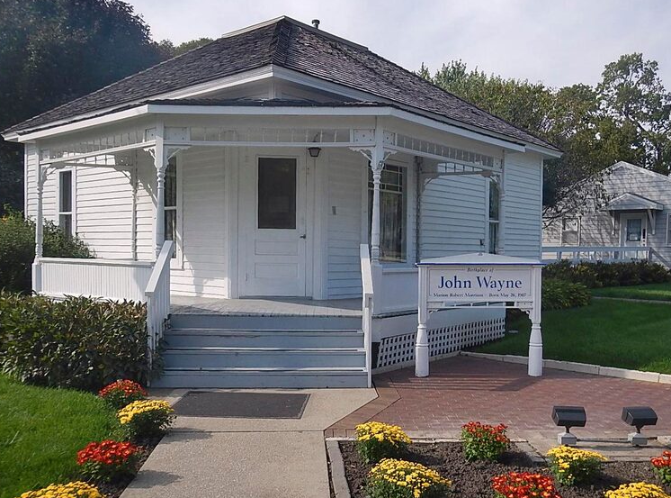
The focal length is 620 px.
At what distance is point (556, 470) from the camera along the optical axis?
4640 millimetres

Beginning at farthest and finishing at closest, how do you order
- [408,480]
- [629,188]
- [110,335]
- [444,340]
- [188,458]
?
1. [629,188]
2. [444,340]
3. [110,335]
4. [188,458]
5. [408,480]

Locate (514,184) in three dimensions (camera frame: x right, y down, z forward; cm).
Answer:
(478, -173, 1666)

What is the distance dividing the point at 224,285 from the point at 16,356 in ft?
12.1

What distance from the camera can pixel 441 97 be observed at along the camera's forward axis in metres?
15.2

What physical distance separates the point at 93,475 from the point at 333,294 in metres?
6.46

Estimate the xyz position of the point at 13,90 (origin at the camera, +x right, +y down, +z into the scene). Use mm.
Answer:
(-12449, -6111, 24411)

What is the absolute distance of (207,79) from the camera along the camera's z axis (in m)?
10.5

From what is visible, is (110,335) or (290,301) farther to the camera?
(290,301)

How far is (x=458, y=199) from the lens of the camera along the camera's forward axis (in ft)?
48.0

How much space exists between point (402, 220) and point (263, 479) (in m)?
8.60

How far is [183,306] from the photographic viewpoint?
9.70 m

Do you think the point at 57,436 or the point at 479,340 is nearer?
the point at 57,436

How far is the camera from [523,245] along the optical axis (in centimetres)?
1730

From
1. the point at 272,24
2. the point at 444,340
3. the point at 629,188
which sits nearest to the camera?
the point at 444,340

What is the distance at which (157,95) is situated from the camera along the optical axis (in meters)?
11.0

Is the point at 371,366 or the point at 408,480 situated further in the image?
the point at 371,366

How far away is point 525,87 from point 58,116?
1940 cm

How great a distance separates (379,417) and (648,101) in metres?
51.0

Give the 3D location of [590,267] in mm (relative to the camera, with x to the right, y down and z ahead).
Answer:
(8962, 631, 21790)

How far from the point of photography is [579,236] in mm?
29410

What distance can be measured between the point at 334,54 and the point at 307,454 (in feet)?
31.7

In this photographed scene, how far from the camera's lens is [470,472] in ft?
16.0
